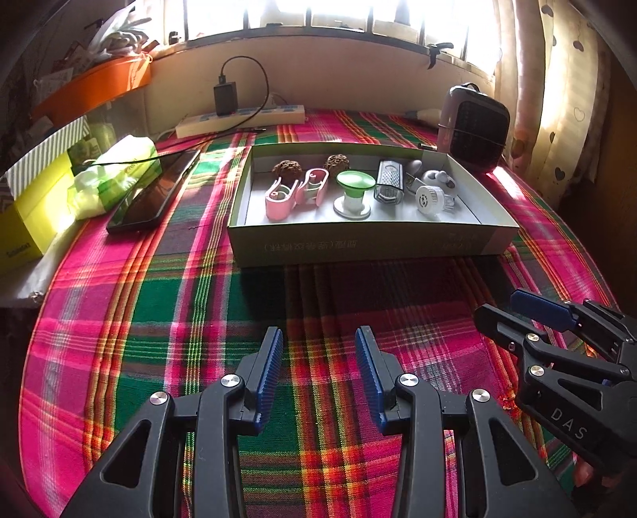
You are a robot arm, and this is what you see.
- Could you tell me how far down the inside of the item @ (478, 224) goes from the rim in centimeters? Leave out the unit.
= 3.6
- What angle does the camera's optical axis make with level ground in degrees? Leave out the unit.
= 47
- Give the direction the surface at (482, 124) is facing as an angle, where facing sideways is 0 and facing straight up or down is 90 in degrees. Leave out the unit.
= 5
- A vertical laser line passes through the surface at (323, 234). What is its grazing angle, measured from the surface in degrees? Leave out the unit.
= 1
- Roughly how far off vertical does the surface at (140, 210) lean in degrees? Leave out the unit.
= 88
